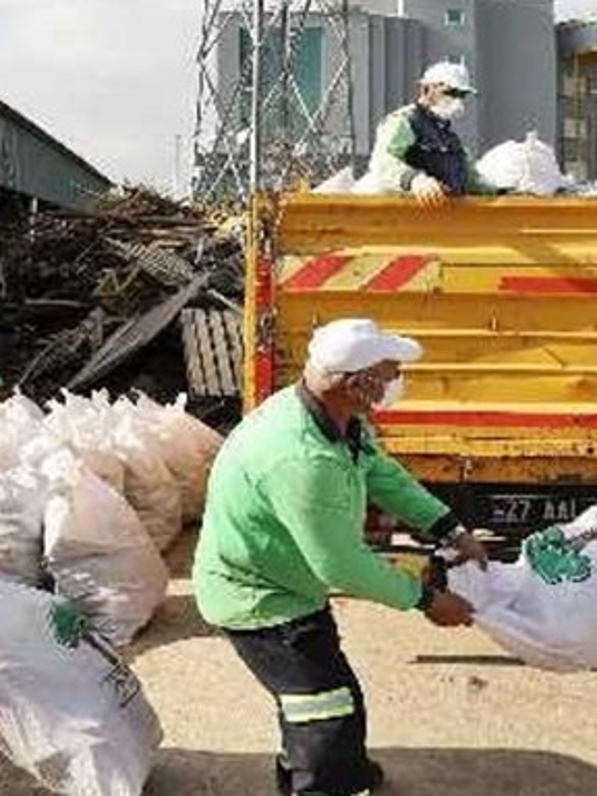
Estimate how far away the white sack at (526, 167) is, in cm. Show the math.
Edge pixels: (474, 164), (559, 164)
Actual span: about 37.4 cm
Span in pixels = 559 - 474 = 85 px
Focal length: about 1190 px
Distance from the camera = focal length * actual span / span in pixels = 1190 * 37.4 / 85 = 523.6 cm
